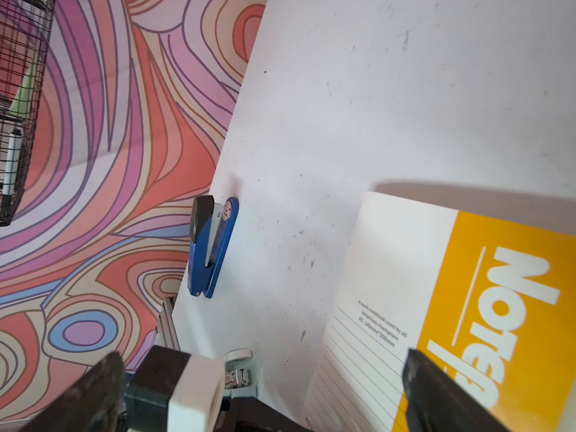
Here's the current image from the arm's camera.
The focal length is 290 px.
[request] side-to-side offset of the blue stapler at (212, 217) from fingertips
[reply] Left 3.3 inches
[request] fingertips to the blue stapler, forward component along the tool axis only?
[reply] About 12.0 inches
[request] Along the approach vector, what's the offset from the TCP to the notebook at (500, 295)?
[reply] About 2.3 inches
[request] Is the target, the notebook at (500, 295), left or right of where the fingers are?
[reply] Right
